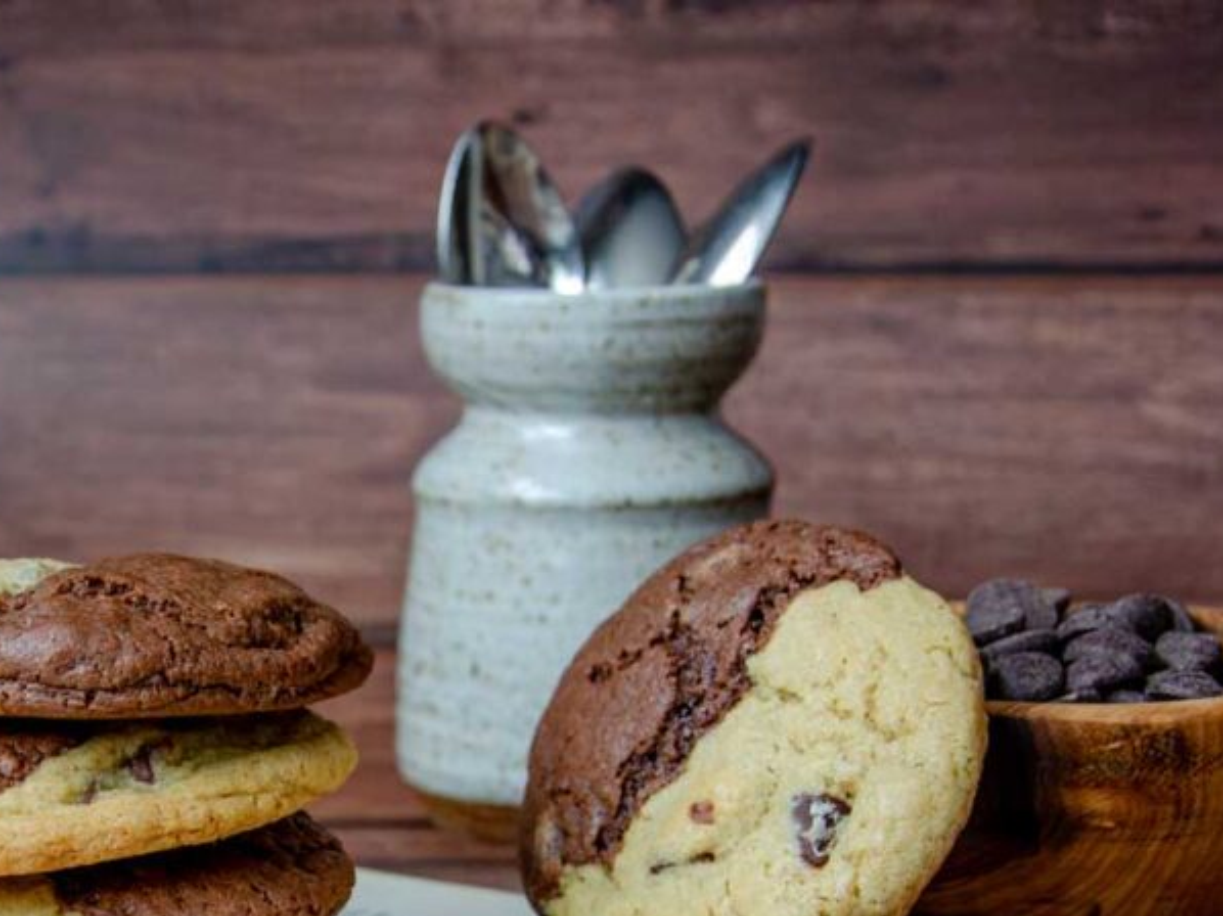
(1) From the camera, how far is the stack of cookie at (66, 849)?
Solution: 0.481 metres
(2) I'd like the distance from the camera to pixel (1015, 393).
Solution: 0.754 metres
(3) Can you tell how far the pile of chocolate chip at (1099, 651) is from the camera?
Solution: 0.537 metres
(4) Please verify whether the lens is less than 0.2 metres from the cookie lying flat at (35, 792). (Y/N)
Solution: N
